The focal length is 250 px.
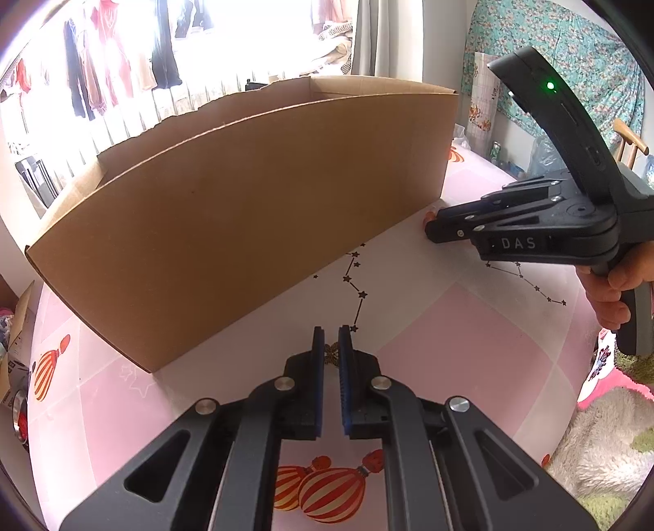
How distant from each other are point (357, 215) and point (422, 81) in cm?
143.2

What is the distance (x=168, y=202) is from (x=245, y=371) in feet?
0.321

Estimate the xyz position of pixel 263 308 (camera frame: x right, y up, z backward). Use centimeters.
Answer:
(-4.1, -2.1, -15.7)

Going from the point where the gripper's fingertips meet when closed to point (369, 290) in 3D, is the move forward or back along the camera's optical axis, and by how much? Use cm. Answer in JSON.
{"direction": "forward", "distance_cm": 3.6}

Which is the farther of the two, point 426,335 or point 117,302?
point 426,335

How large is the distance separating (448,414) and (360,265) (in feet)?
0.426

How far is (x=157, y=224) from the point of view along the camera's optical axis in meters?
0.080

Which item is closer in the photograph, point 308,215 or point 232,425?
point 232,425

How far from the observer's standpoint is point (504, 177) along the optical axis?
30.0 cm

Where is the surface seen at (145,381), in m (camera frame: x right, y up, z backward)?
(-0.120, -0.070, -0.123)

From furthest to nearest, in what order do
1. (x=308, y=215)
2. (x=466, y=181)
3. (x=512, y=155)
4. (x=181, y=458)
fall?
1. (x=512, y=155)
2. (x=466, y=181)
3. (x=308, y=215)
4. (x=181, y=458)

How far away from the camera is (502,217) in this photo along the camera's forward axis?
5.33 inches

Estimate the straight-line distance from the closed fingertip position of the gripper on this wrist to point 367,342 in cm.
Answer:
2.5

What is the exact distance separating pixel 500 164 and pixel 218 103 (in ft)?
6.234

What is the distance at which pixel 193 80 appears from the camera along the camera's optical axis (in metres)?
1.279

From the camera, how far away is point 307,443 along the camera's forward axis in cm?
10.4

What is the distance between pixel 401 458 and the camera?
4.6 cm

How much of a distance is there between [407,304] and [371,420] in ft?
0.345

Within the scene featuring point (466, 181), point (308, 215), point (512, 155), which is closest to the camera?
point (308, 215)

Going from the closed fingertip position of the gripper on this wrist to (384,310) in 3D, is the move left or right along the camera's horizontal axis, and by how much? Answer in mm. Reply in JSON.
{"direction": "right", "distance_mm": 36}

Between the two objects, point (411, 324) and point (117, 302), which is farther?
point (411, 324)

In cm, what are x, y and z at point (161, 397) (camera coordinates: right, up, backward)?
(-10.3, -7.5, -11.7)

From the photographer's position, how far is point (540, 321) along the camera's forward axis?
139 mm

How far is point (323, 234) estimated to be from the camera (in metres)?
0.152

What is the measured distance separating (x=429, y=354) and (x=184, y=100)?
218.6 cm

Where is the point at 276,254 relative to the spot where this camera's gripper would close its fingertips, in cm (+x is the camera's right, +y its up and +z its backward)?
(-2.8, 4.7, -0.6)

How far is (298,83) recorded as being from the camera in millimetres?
244
